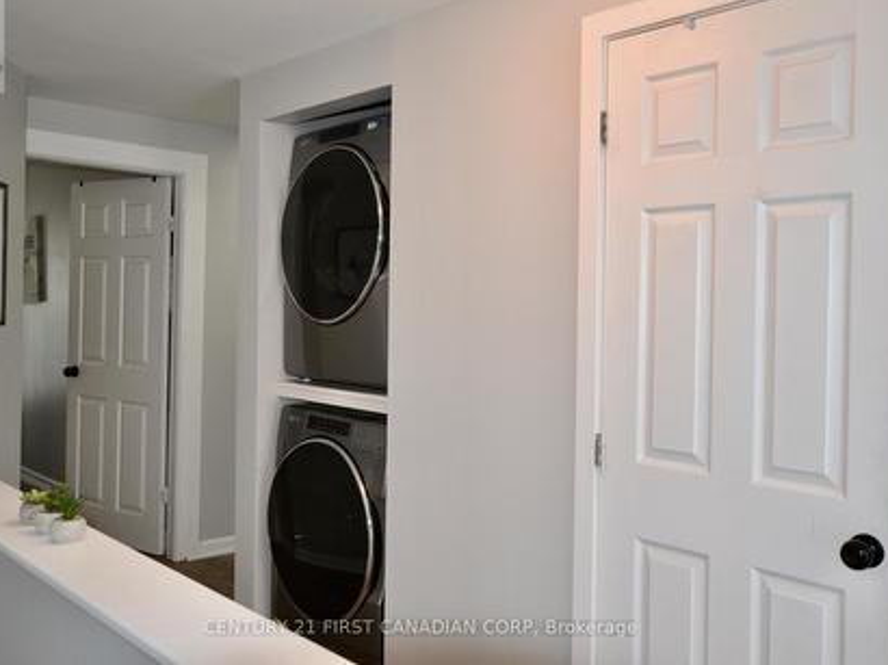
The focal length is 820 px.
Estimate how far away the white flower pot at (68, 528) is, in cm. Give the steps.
Edge pixels: (49, 532), (87, 528)
True size ≈ 7.4 cm
Size in pixels = √((87 − 49)² + (532 − 528)²) = 38 px
Depth = focal length × true size / size in pixels = 820 × 7.4 / 38 = 159.7 cm
